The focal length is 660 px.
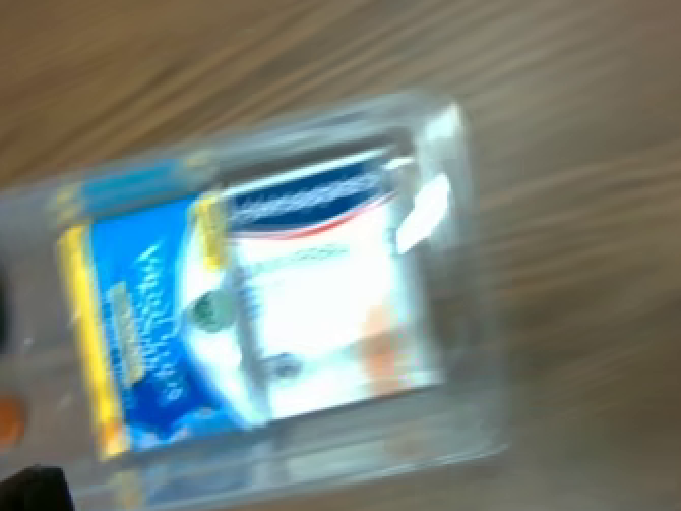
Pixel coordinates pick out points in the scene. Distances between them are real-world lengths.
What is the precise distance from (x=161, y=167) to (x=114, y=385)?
0.368 ft

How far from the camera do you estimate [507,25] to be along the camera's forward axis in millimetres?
308

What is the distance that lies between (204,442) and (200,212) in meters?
0.126

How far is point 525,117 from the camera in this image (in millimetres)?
308

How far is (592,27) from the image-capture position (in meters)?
0.300

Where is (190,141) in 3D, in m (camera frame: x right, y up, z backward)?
(-0.076, 0.058, -0.343)

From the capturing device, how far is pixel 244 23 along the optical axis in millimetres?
335

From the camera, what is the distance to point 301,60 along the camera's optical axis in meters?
0.330

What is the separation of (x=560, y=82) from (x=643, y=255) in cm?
9.0

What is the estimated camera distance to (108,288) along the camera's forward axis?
313mm

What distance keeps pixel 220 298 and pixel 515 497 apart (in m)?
0.171

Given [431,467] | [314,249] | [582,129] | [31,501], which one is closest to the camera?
[31,501]

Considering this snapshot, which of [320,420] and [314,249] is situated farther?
[320,420]

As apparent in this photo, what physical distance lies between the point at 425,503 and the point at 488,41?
0.746 feet

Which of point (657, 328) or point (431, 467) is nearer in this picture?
point (657, 328)

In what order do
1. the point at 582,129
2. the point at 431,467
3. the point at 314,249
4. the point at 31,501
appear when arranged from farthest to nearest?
the point at 431,467, the point at 582,129, the point at 314,249, the point at 31,501

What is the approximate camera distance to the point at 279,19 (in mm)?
331

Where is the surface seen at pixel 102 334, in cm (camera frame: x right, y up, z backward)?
(-11.1, -3.7, -31.4)

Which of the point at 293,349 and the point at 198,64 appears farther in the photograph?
the point at 198,64

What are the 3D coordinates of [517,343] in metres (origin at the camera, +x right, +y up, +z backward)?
(0.085, -0.042, -0.313)

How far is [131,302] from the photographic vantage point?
1.018 ft

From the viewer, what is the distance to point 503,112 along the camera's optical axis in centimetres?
31.0

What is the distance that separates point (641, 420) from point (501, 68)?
17.9cm
